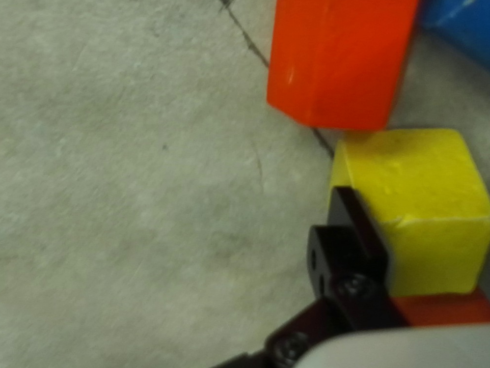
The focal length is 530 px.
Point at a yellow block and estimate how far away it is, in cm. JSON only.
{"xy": [410, 169], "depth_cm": 16.5}
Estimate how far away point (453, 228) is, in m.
0.153
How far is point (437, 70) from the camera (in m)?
0.169
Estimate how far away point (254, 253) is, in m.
0.218
